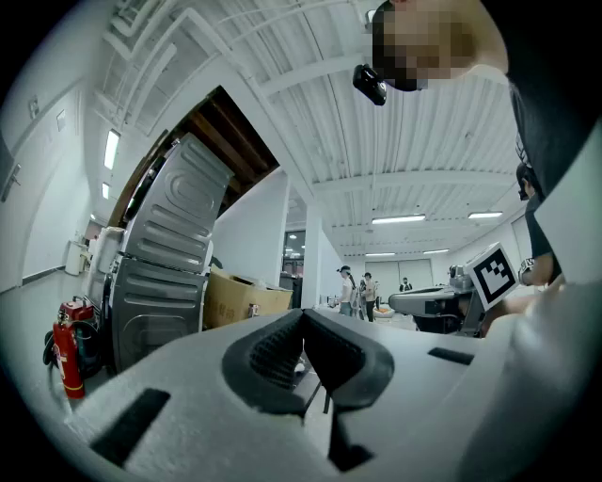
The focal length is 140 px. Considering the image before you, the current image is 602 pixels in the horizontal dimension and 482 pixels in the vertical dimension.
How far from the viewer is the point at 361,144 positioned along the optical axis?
5.326 ft

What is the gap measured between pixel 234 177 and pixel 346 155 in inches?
64.88

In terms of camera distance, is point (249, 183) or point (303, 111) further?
point (249, 183)

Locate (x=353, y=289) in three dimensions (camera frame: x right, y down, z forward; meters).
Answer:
(1.004, 0.964, 2.528)

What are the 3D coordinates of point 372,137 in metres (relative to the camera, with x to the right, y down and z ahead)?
(0.945, -1.322, 1.502)

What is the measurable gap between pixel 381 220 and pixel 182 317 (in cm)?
343.9

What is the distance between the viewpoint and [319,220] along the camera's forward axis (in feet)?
8.387

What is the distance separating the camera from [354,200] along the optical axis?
111.83 inches

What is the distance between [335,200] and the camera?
2858 mm

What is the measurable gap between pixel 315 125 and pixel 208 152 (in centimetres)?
129.5

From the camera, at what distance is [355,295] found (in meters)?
2.482

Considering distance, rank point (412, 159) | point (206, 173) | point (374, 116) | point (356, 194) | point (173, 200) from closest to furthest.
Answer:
1. point (173, 200)
2. point (206, 173)
3. point (374, 116)
4. point (412, 159)
5. point (356, 194)

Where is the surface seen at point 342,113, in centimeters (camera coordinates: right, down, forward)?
(47.9, -142.4, 125.8)

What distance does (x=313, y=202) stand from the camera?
2.557m

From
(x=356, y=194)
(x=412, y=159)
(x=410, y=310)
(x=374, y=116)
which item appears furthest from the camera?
(x=356, y=194)

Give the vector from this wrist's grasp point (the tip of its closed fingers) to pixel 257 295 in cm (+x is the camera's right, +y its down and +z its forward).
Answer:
(-29.3, 31.6, 76.6)

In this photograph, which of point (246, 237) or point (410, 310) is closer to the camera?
point (410, 310)

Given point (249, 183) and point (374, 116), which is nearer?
point (374, 116)

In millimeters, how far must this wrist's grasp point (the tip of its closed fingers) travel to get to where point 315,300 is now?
2153

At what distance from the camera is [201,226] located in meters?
0.802

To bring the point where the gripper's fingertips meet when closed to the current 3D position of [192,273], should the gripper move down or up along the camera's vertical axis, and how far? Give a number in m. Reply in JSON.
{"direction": "down", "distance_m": 0.155}

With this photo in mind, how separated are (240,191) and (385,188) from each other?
8.348ft

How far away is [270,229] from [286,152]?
38.30 inches

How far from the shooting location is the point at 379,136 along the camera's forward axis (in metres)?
1.457

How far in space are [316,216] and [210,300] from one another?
2.126 metres

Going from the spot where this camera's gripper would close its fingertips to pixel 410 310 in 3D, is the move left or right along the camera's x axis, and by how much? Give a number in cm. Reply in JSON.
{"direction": "right", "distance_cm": 15.4}

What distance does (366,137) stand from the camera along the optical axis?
1521mm
